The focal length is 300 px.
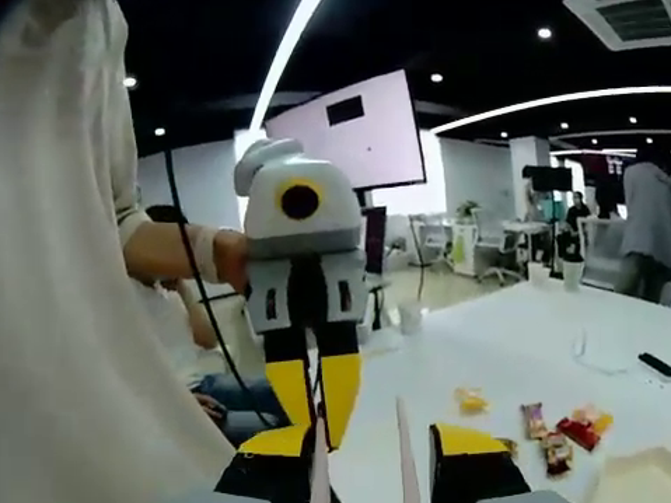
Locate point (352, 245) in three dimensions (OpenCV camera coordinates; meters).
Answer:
(0.011, -0.004, 0.203)

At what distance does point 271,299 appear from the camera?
18.2cm

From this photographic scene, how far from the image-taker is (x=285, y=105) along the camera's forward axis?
378.6 centimetres

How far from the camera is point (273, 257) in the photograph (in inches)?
7.96

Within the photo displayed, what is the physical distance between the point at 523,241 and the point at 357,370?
13.639 ft

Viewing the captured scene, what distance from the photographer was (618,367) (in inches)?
14.91

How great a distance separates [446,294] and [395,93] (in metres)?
2.928

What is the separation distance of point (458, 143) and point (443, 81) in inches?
85.72

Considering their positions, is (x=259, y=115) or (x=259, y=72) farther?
(x=259, y=115)

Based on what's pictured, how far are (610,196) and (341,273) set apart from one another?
2420 millimetres

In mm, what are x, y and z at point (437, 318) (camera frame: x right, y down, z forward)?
(308, 201, 843)

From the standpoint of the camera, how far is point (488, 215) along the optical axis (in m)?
3.512

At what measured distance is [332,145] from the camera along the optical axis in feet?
3.061

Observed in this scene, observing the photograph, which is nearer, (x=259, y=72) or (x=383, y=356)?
(x=383, y=356)

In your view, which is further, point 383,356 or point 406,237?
point 406,237

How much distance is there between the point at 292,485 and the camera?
0.058 metres

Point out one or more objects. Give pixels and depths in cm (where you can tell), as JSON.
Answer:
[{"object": "pale hexagonal container", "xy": [650, 493]}, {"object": "snack packets", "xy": [558, 440], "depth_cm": 26.5}]

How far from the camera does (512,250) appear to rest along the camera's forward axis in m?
3.353
